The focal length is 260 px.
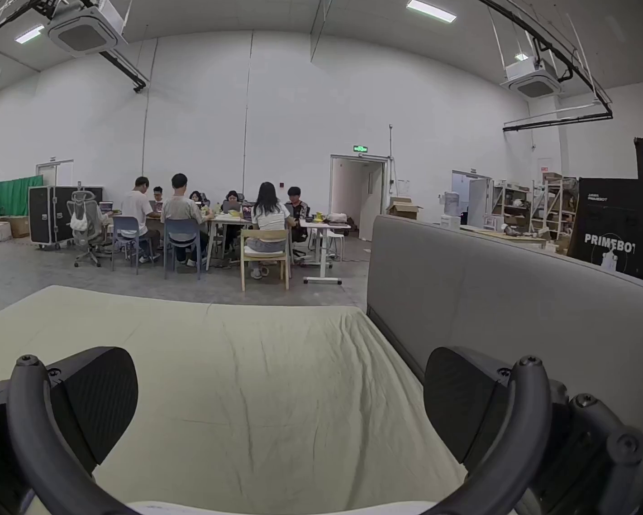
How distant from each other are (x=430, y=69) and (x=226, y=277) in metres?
7.695

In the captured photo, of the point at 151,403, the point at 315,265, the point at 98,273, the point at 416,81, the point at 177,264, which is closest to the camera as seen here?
the point at 151,403

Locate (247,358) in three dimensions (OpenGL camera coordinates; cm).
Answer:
(-25.9, -37.5, -87.5)

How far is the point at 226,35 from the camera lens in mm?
4547

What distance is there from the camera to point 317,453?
1.699 feet

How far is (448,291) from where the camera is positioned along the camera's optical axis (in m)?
0.715

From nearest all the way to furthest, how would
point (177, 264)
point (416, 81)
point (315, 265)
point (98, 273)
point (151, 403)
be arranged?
point (151, 403) < point (98, 273) < point (177, 264) < point (315, 265) < point (416, 81)

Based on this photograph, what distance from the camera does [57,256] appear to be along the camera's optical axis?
294.6 centimetres

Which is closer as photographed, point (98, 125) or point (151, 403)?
point (151, 403)

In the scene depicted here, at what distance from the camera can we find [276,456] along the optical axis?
49.7 centimetres

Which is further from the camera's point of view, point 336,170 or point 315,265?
point 336,170

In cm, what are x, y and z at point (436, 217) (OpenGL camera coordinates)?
(328.1, 105.2, -682.2)

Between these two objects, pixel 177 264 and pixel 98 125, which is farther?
pixel 98 125

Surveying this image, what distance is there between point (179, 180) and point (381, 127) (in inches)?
203.21

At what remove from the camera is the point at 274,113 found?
5339 mm

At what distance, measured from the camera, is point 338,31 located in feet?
15.852

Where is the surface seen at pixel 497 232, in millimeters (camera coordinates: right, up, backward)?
(3252, 359, -4071)

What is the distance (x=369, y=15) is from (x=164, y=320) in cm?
678.9

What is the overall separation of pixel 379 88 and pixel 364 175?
2428 millimetres

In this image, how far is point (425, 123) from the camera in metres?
6.161

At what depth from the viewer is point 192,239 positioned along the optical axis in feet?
9.818

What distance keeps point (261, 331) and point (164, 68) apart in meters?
7.027

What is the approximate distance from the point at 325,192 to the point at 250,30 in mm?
4741
